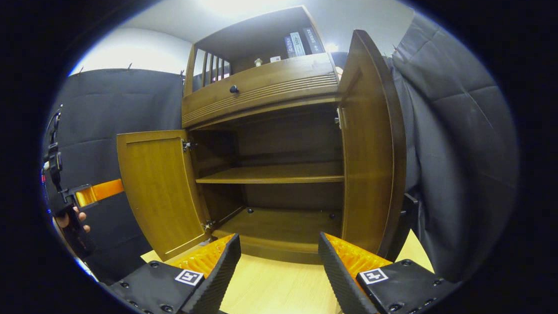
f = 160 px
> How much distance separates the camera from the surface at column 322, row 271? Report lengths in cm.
Estimated at 41 cm.
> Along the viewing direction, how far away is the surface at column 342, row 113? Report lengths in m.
Estimated at 0.31 m.
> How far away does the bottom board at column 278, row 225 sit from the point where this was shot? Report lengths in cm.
65 cm, roughly.
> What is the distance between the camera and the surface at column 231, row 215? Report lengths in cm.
That's 75 cm.
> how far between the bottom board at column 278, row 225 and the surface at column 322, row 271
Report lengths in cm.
About 30 cm, straight-line.
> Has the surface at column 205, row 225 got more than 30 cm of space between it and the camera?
yes
